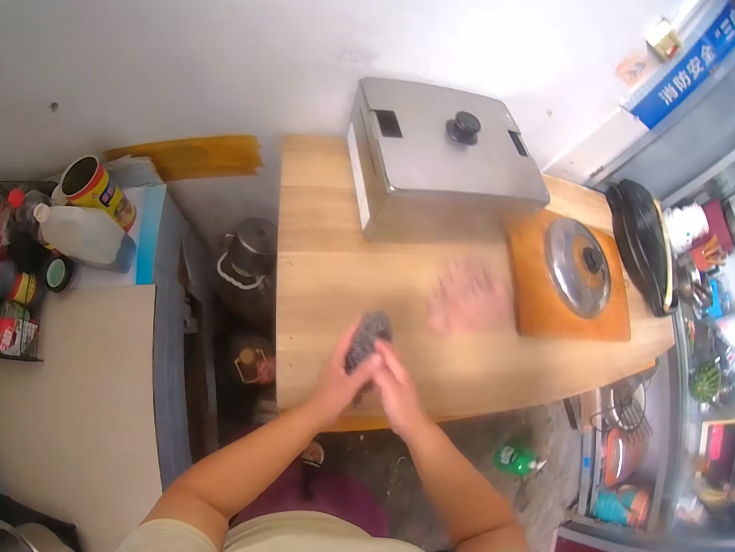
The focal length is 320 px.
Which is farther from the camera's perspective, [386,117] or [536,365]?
[536,365]

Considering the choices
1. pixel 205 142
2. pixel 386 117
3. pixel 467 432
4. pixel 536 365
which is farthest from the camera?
pixel 467 432

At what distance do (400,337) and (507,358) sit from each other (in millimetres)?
212

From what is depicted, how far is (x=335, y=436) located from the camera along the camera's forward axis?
1.12 metres

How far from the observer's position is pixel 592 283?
26.88 inches

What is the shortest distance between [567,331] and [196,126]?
3.007ft

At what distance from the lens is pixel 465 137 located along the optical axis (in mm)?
486

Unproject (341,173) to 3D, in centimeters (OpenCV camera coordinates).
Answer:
(-4.8, -20.1, 61.2)

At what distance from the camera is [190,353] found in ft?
2.84

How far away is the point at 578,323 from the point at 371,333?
508mm

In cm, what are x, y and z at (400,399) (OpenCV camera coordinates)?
(4.1, 14.6, 36.3)

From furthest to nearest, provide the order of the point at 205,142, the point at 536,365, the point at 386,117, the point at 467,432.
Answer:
the point at 467,432 > the point at 205,142 > the point at 536,365 > the point at 386,117

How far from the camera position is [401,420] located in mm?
354

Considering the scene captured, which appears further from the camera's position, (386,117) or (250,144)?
(250,144)

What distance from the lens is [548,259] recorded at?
653 mm

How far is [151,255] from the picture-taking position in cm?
56.8

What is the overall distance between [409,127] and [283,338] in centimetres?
39.3

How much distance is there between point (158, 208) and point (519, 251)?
2.618 ft

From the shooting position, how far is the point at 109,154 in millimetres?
557

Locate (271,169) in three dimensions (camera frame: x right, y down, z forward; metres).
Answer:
(-0.239, -0.277, 0.771)

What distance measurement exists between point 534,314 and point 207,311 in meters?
0.97

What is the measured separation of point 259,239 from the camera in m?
0.80
